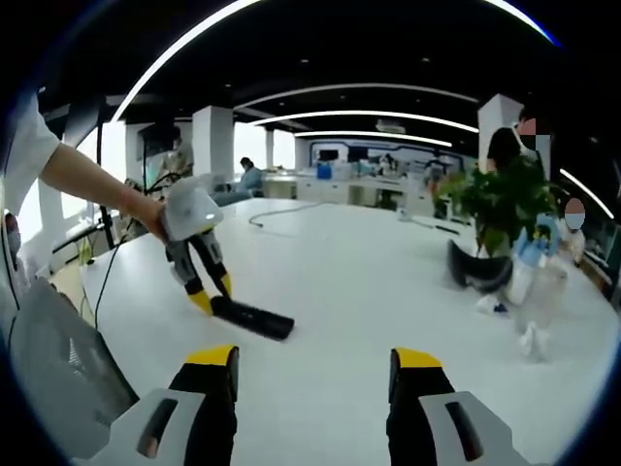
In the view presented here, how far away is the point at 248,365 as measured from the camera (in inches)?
8.54

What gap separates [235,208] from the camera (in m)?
1.044

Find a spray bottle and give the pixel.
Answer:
(529, 257)

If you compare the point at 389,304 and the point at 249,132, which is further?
the point at 249,132

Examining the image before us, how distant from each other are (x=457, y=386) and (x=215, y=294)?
0.412 metres

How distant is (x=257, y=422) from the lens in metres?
0.146

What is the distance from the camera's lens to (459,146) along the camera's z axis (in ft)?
11.543

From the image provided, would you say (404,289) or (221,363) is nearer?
(221,363)

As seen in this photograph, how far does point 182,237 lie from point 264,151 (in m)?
5.291

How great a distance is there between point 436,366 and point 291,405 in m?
0.163

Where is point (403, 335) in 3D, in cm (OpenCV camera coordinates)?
(13.5, 12.6, 26.1)

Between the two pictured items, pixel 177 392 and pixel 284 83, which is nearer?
pixel 177 392

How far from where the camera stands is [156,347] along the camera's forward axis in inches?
8.37

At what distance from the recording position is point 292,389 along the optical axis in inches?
7.46

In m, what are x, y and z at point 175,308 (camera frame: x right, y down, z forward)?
(-0.242, 0.105, 0.299)

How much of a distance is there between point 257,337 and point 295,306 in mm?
88

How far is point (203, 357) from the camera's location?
0.082 m

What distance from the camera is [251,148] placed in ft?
14.580

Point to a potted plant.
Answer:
[505,199]
